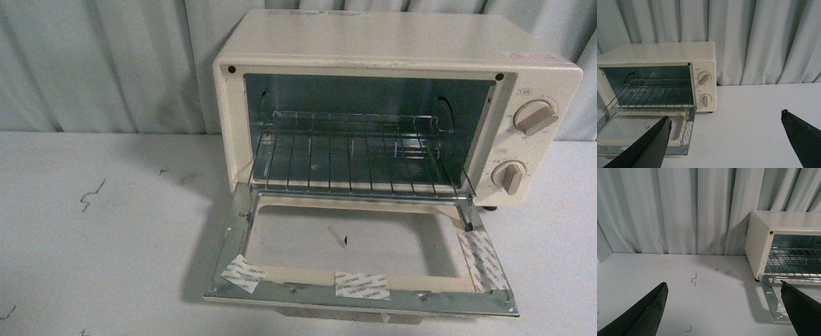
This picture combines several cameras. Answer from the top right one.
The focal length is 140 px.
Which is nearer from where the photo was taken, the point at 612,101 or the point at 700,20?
the point at 612,101

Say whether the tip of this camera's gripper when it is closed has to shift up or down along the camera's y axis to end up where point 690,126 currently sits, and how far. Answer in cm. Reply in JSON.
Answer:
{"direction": "down", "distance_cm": 9.1}

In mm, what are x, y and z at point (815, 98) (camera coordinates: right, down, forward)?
(424, 51, 549)

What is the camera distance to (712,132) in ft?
1.374

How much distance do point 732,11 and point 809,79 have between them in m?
0.474

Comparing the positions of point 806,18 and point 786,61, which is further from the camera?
point 786,61

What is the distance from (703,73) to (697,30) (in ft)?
0.705

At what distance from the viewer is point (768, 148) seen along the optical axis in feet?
1.209

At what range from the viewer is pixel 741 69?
59.9 cm

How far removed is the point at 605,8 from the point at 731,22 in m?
0.430

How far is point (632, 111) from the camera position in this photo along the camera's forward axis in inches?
17.76

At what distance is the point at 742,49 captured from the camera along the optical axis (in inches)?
21.78

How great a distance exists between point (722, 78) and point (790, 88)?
30.6 cm

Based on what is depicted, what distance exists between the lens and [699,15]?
481 mm

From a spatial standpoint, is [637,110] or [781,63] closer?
[637,110]

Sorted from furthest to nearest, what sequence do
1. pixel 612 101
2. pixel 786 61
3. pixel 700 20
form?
1. pixel 786 61
2. pixel 700 20
3. pixel 612 101

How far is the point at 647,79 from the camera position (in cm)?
55.6

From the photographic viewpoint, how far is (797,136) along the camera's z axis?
0.085 meters

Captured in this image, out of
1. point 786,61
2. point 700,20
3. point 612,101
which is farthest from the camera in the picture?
point 786,61

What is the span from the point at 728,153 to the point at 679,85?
31.7 cm

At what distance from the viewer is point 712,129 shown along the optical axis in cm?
42.7

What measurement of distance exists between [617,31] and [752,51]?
20.20 inches

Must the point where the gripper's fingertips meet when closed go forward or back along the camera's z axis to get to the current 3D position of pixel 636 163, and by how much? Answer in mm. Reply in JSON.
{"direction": "back", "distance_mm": 38}

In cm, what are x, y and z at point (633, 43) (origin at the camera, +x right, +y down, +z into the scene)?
(-29.5, -16.4, 53.7)

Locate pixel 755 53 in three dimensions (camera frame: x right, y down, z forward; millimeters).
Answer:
(180, -127, 541)

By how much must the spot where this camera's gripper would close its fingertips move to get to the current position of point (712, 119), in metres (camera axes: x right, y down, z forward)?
(0.004, 0.090, 0.364)

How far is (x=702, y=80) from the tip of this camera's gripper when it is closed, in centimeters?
28.5
